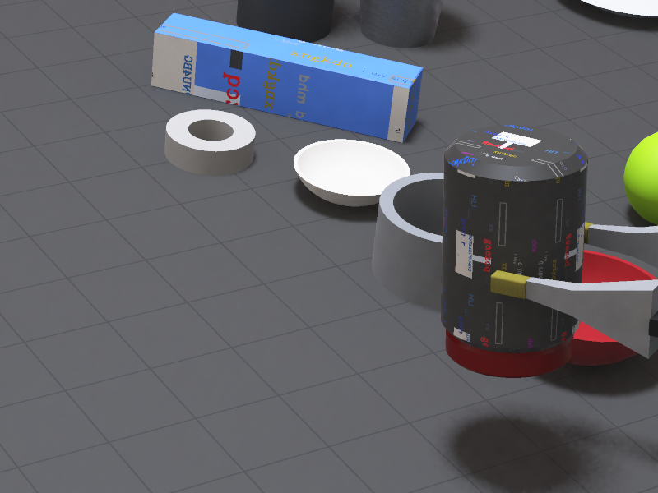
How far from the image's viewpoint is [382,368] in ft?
4.15

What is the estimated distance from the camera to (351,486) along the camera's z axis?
1.16m

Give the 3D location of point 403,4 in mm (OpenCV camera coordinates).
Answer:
(58, -189, 1638)

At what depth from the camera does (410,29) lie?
5.419 ft

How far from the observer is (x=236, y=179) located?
1451 mm

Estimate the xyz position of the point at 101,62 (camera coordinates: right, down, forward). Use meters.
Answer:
(-0.172, -0.140, 1.589)

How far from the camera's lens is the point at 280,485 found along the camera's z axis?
1156 mm

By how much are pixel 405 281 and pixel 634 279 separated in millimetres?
145

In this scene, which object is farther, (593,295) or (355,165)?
(355,165)

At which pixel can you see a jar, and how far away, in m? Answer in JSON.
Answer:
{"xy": [512, 231], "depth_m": 1.107}

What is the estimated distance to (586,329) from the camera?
1318 mm

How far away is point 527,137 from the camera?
3.743 feet

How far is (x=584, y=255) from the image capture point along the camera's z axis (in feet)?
4.39

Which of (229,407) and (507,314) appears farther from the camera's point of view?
(229,407)

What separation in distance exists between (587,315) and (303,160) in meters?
0.41

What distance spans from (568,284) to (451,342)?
9.4cm

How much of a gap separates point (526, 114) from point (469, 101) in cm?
4.5

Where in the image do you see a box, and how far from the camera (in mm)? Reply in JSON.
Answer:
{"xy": [286, 77], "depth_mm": 1523}
